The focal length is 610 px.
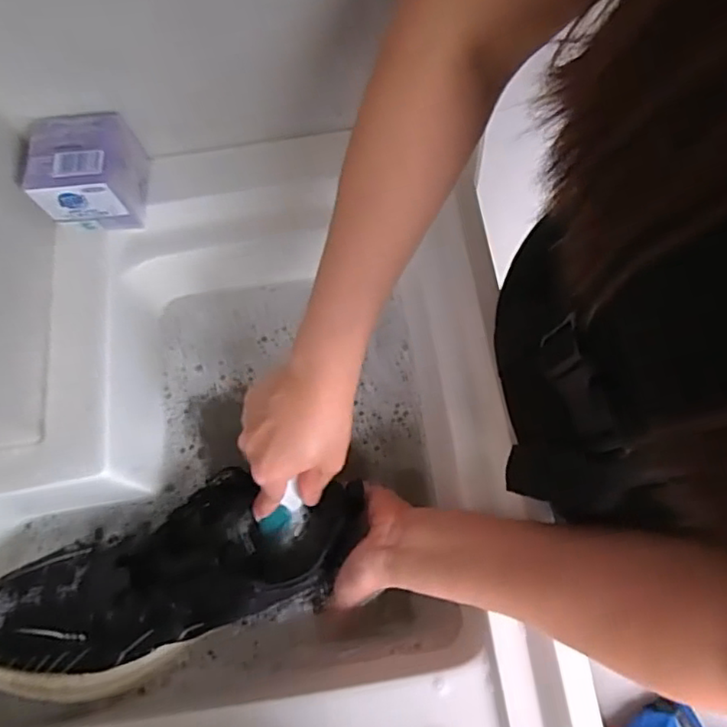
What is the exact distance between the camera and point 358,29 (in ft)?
1.567

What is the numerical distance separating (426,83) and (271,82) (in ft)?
0.818

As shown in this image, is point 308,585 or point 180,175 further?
point 180,175

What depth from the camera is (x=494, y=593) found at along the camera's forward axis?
0.399m

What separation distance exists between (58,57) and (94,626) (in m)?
0.426

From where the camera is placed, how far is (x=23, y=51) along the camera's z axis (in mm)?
455

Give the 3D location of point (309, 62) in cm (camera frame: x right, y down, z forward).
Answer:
(-4.3, -24.6, 50.1)

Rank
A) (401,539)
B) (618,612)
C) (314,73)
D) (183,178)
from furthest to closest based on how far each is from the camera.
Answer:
(183,178) > (314,73) > (401,539) > (618,612)

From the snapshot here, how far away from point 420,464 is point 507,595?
176 millimetres

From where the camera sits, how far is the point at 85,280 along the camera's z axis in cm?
54.8

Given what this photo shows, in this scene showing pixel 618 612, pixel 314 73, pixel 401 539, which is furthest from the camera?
pixel 314 73

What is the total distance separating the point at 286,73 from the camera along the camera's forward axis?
0.508 meters

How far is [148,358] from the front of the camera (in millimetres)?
583

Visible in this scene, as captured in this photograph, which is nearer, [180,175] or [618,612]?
[618,612]

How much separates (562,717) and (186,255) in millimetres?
561

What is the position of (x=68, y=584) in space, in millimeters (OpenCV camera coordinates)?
(-229, 172, 492)

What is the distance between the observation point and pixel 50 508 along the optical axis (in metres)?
0.537

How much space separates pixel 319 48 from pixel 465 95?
212 mm

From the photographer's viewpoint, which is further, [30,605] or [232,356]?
[232,356]

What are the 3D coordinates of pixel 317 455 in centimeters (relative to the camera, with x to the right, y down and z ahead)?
(-3.3, 6.7, 45.0)

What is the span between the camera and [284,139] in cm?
56.9

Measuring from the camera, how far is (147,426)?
0.573 metres

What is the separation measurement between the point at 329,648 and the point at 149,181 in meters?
0.431
